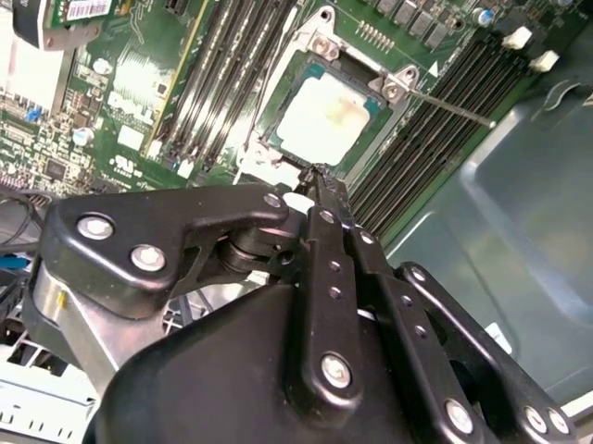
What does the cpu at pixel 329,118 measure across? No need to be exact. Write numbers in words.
four centimetres
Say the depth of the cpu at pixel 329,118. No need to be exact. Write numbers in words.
twenty-one centimetres
